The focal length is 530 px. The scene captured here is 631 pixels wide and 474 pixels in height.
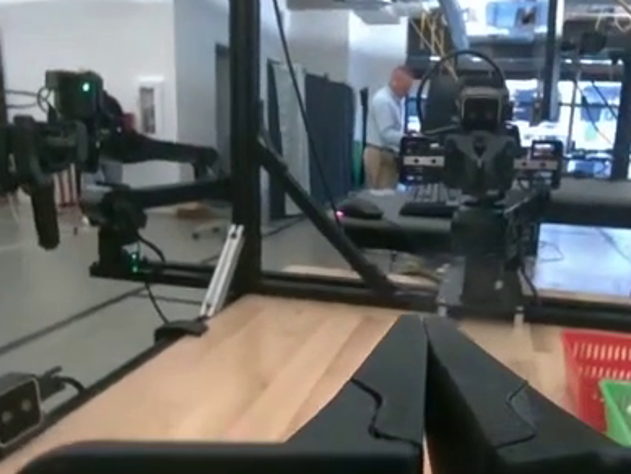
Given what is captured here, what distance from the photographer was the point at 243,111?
780 millimetres

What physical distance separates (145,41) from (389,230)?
4.433 meters

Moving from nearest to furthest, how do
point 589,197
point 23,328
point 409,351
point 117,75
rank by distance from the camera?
point 409,351, point 589,197, point 23,328, point 117,75

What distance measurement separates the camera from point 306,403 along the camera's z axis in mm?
508

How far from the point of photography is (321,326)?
2.303 ft

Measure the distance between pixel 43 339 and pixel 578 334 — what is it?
98.98 inches

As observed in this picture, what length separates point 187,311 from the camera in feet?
2.525

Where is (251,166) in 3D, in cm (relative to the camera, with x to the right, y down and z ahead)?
(-9.1, -10.2, 79.4)

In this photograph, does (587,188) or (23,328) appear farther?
(23,328)

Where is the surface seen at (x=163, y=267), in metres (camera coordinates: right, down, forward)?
(-0.244, 0.051, 0.897)

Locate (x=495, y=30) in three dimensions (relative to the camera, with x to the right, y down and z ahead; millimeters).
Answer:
(1601, -1836, 4545)

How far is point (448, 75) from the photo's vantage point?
2.098 ft

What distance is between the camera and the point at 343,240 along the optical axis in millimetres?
796

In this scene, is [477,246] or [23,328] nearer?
[477,246]

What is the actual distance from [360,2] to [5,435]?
5.099 m

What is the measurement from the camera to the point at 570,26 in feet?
4.217

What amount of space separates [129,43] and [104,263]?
177.05 inches

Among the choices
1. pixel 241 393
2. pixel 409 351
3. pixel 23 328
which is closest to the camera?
pixel 409 351

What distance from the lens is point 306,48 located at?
499.2 centimetres

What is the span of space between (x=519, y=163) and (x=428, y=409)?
0.551 metres

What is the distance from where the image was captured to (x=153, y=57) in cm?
486.0

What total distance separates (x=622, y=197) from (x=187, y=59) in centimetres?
452.4

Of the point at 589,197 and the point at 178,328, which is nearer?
the point at 178,328
